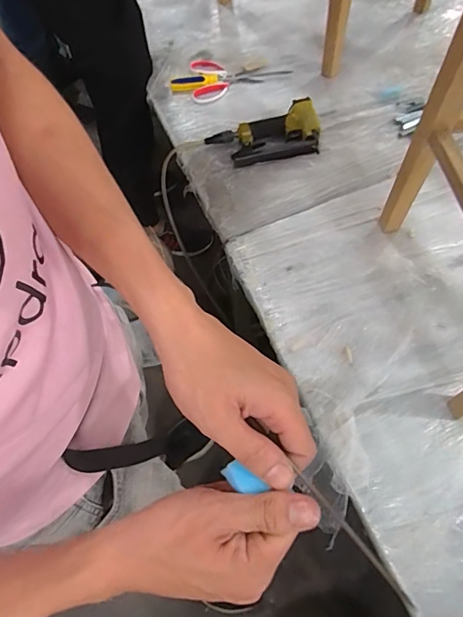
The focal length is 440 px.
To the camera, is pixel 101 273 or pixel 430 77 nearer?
pixel 101 273

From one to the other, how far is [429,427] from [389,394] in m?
0.073

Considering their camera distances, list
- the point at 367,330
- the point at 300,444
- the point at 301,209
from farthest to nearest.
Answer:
the point at 301,209, the point at 367,330, the point at 300,444

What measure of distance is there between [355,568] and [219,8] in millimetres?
1475

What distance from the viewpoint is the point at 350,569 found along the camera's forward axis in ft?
3.369

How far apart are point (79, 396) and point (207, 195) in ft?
1.981

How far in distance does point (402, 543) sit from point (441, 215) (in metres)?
0.579

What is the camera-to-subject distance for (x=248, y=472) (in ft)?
0.888

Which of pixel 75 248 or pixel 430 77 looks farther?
pixel 430 77

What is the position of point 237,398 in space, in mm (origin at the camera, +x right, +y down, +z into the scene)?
(4, 54, 262)

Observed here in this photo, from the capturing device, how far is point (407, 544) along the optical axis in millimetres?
598

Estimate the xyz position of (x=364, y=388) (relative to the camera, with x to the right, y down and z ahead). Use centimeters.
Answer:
(21.1, 12.7, 69.1)

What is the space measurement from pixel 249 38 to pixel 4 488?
47.30 inches

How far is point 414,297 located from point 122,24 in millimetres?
814

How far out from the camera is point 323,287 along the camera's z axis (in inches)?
30.80

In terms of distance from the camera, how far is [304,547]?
1.075 meters

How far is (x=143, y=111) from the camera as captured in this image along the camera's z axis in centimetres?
105.2

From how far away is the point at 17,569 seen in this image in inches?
10.13

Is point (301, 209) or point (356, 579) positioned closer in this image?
point (301, 209)

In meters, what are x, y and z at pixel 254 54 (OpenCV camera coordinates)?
(0.058, -0.643, 1.100)

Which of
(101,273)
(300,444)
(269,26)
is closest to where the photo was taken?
(300,444)

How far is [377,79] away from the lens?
101.6cm

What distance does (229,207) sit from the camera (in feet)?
2.825
